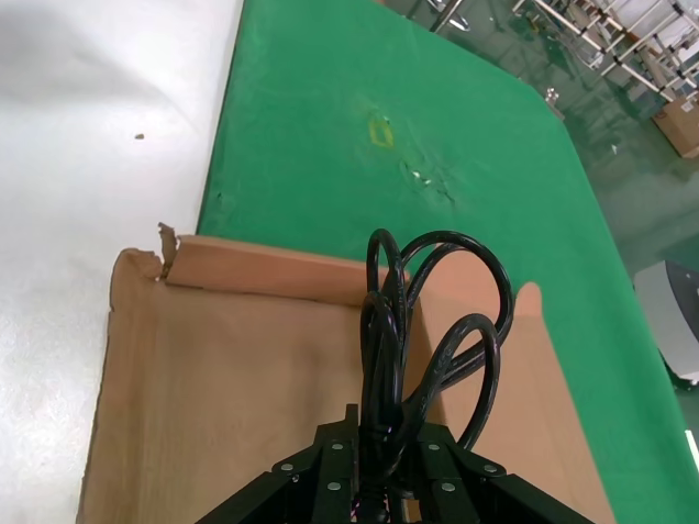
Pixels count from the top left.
Q1. In terms of distance to the camera, which is greater: pixel column 491, row 208 or pixel column 334, row 365?
A1. Pixel column 491, row 208.

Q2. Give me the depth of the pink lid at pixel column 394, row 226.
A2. No pink lid in view, so I can't say.

Q3. Find the bare box floor and give the pixel.
A3. column 240, row 372

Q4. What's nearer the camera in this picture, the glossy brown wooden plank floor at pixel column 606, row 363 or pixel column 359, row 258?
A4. I don't see the glossy brown wooden plank floor anywhere in the frame.

